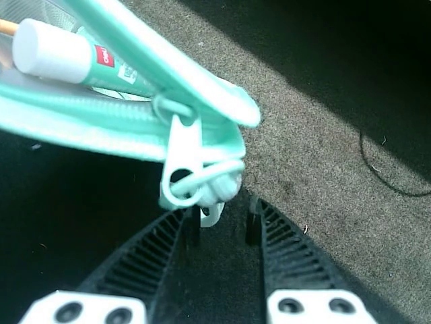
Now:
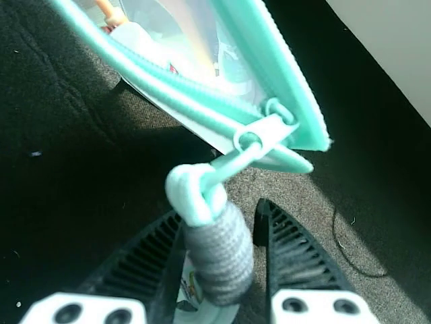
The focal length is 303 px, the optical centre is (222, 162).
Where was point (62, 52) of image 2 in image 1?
hidden
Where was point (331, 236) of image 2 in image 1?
[362, 162]
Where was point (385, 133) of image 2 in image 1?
[401, 37]
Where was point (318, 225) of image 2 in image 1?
[344, 153]
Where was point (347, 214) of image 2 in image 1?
[376, 134]
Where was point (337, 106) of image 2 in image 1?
[339, 21]
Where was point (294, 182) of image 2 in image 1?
[308, 114]
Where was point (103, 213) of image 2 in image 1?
[115, 190]
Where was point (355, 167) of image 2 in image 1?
[375, 82]
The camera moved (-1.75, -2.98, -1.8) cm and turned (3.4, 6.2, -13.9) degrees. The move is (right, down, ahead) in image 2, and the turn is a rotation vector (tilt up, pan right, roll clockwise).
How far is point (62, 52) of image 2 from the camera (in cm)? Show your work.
Same point in image 1: hidden, so can't triangulate
Estimated depth ≈ 27.0 cm
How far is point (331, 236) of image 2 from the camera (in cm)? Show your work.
Same point in image 1: (362, 162)
Lens distortion: small
With the camera's turn undone = (362, 162) rotated by (-3.4, -6.2, 13.9) degrees = (319, 208)
Shift in y = 208 − 236 = -28 px
Pixels from centre = 208 − 162 = 46 px
Depth = (focal length × move down − pixels from centre × move ahead) / shift = (303 × (-2.98) − 46 × (-1.8)) / (-28) = (-902.94 − (-82.8)) / (-28) = -820.14 / (-28) = 29.3 cm
